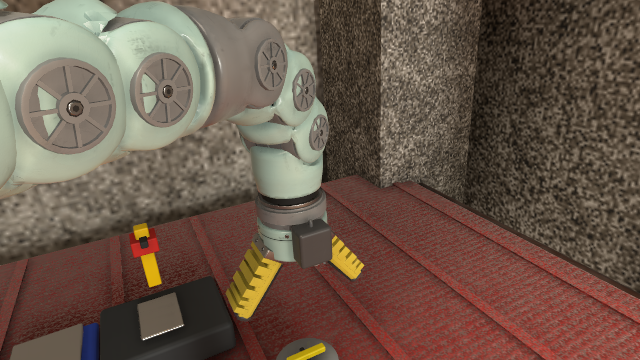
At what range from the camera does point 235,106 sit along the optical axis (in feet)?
0.85

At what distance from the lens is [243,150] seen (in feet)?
4.19

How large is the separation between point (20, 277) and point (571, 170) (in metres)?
1.51

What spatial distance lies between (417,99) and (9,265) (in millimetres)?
1027

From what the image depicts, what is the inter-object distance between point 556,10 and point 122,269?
1.39 m

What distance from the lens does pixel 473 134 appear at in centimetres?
163.5

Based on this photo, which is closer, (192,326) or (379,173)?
(192,326)

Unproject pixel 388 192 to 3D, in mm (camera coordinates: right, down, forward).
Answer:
(185, 34, 1088)

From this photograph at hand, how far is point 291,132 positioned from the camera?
32.6cm

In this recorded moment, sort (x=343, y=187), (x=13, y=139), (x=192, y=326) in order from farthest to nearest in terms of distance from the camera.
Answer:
(x=343, y=187) > (x=192, y=326) > (x=13, y=139)

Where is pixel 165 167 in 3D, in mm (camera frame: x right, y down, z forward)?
(-455, -37, 1185)

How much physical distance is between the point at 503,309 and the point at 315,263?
446 mm

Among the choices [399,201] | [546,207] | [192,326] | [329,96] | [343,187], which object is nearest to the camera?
[192,326]

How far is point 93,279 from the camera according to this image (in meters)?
0.80

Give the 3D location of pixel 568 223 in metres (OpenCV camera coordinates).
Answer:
(0.834, 0.146, 1.349)

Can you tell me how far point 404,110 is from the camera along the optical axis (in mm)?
1061

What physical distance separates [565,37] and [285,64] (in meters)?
1.26

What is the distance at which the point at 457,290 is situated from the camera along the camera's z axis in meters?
0.70

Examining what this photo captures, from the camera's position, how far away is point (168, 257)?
33.67 inches

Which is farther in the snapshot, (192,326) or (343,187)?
(343,187)

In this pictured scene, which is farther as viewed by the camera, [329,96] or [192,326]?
[329,96]

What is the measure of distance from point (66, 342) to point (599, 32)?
144.4 centimetres

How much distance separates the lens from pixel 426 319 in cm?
64.8
